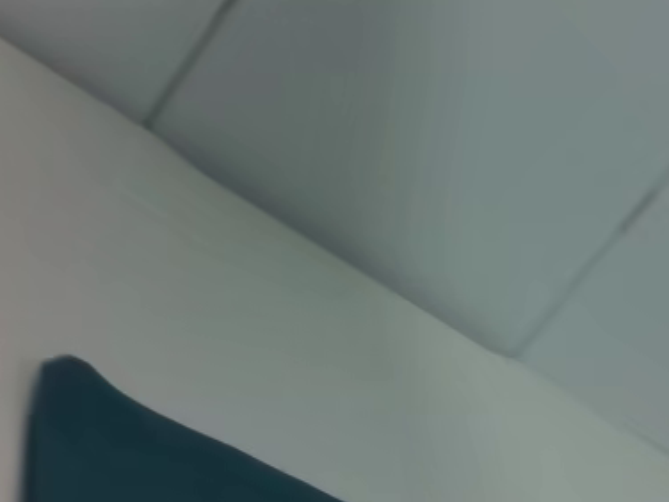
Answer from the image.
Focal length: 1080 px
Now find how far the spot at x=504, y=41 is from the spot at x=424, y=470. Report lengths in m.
0.381 m

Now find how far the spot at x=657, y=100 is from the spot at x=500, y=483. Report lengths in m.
0.382 m

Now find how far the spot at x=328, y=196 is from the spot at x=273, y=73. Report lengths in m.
0.113 m

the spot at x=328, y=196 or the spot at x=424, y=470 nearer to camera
The spot at x=424, y=470

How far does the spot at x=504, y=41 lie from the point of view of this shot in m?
0.863 m

